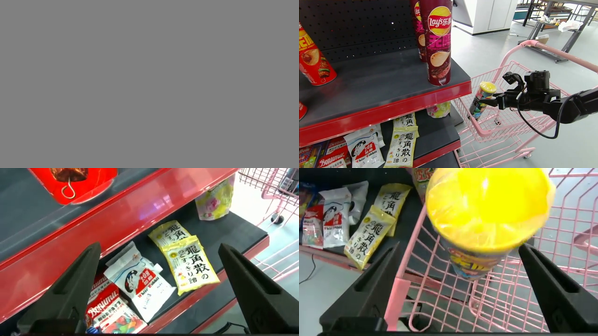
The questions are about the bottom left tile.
Query: the yellow packets at x=189, y=261, width
Round it. Tell me briefly.
Result: 0.12 meters or so.
